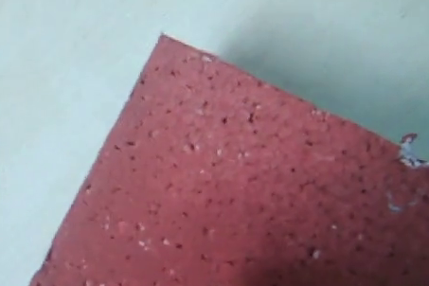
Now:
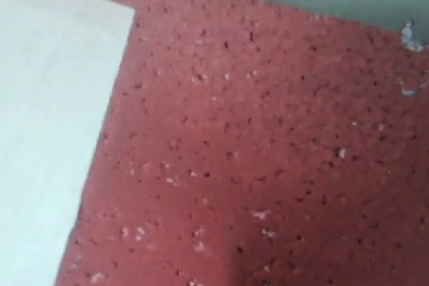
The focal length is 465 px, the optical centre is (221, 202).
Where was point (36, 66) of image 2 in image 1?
out of view
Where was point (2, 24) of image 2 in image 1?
out of view
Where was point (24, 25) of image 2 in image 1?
out of view
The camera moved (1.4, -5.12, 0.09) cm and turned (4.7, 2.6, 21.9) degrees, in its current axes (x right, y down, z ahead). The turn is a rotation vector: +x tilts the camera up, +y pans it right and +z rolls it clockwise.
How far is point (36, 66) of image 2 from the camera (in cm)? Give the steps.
Match in image 1: out of view, so can't triangulate
Depth by eye ≈ 21.7 cm
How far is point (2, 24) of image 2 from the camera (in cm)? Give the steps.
Match in image 1: out of view, so can't triangulate
Depth by eye ≈ 22.2 cm
